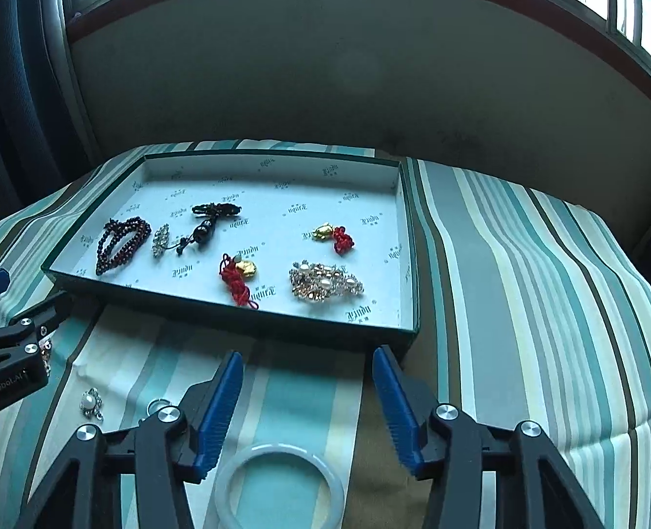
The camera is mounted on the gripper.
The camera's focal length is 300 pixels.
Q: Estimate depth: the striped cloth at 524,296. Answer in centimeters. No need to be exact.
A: The z-distance from the camera to the striped cloth at 524,296 is 23 centimeters.
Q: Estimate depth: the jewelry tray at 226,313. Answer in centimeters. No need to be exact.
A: The z-distance from the camera to the jewelry tray at 226,313 is 18 centimeters.
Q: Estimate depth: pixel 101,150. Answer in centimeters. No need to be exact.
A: The z-distance from the camera to pixel 101,150 is 72 centimeters.
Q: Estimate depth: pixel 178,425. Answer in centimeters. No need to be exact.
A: The z-distance from the camera to pixel 178,425 is 7 centimeters.
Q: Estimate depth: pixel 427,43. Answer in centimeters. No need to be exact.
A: The z-distance from the camera to pixel 427,43 is 48 centimeters.
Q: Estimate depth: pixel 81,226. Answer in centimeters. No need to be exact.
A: The z-distance from the camera to pixel 81,226 is 25 centimeters.
